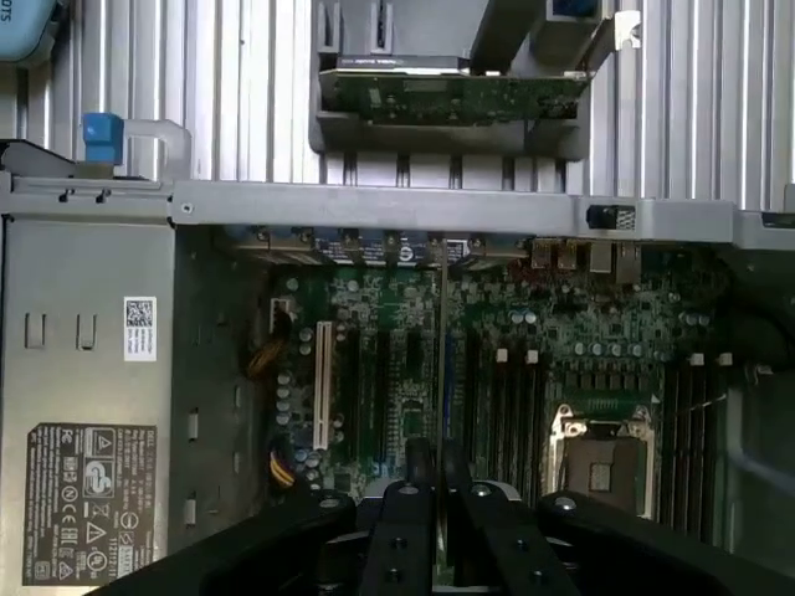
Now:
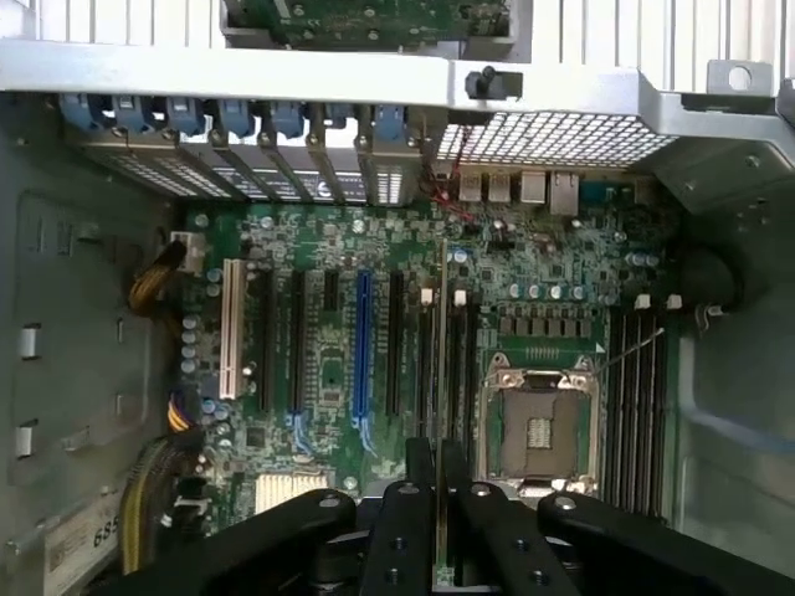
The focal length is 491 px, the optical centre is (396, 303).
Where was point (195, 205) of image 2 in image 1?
[286, 270]
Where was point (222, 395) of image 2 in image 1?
[316, 446]
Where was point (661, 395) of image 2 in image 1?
[711, 443]
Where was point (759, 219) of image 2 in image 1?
out of view
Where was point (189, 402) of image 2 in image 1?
[287, 454]
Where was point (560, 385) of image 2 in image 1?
[619, 433]
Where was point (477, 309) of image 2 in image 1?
[547, 367]
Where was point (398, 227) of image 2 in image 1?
[472, 290]
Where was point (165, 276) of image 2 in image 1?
[280, 349]
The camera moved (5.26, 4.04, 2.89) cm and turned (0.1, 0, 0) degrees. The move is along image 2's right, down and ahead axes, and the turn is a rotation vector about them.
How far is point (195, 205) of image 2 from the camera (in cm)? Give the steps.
Match in image 1: (286, 270)
Lens distortion: small
With the camera's turn undone = (286, 270) rotated by (-0.1, 0, 0) degrees = (286, 271)
Parallax in x = 286 - 195 = 91 px
Pixels from centre = 286 - 396 = -110 px
Depth = (focal length * move right - pixels from centre * move ahead) / parallax = (491 * 5.26 - (-110) * 2.89) / 91 = (2582.66 - (-317.9)) / 91 = 2900.56 / 91 = 31.9 cm
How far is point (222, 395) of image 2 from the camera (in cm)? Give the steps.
Match in image 1: (316, 446)
Lens distortion: small
With the camera's turn undone = (316, 446) rotated by (-0.1, 0, 0) degrees = (316, 447)
Parallax in x = 316 - 222 = 94 px
Pixels from centre = 316 - 396 = -80 px
Depth = (focal length * move right - pixels from centre * move ahead) / parallax = (491 * 5.26 - (-80) * 2.89) / 94 = (2582.66 - (-231.2)) / 94 = 2813.86 / 94 = 29.9 cm
